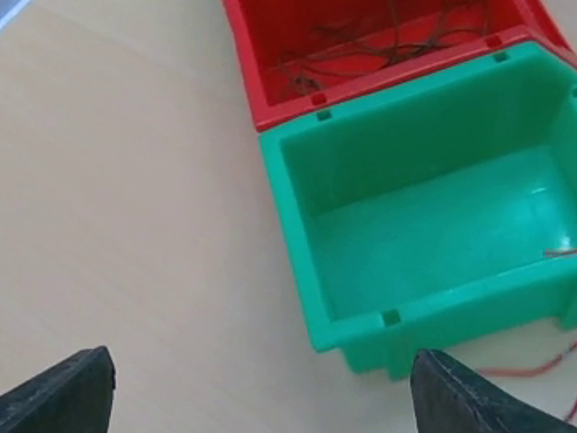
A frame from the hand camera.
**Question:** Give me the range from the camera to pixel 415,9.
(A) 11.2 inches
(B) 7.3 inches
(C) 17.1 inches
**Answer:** C

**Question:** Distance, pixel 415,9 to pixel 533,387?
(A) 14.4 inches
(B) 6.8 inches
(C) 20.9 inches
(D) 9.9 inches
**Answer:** D

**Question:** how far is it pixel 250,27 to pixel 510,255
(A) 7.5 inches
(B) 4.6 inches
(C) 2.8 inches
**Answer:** A

